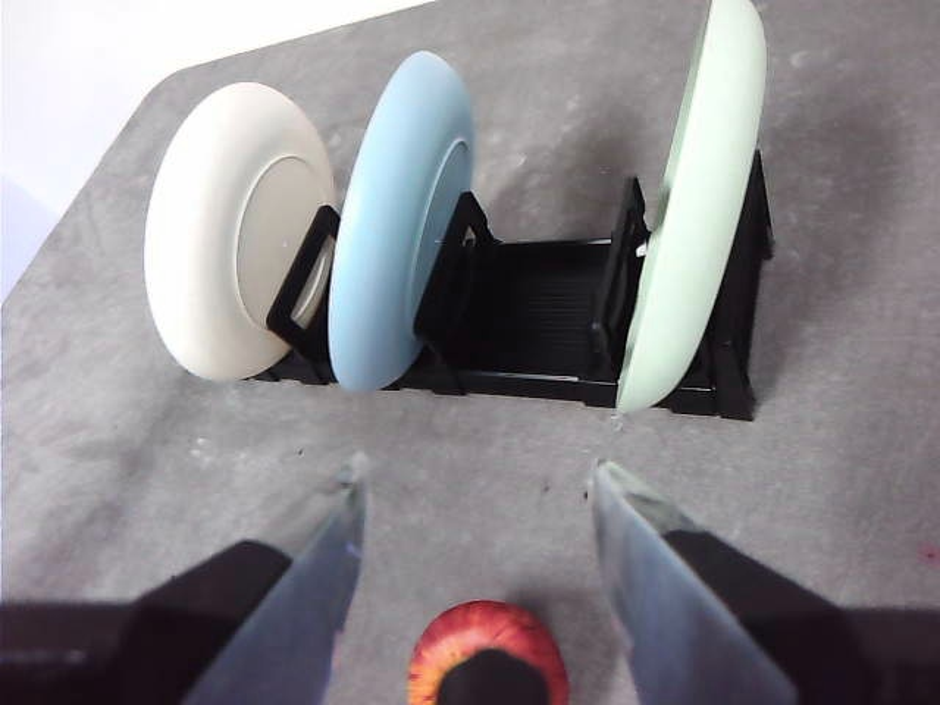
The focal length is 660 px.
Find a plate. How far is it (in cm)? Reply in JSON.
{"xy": [243, 182], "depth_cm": 39.2}
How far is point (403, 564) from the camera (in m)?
0.392
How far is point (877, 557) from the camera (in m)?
0.294
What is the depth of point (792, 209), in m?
0.402
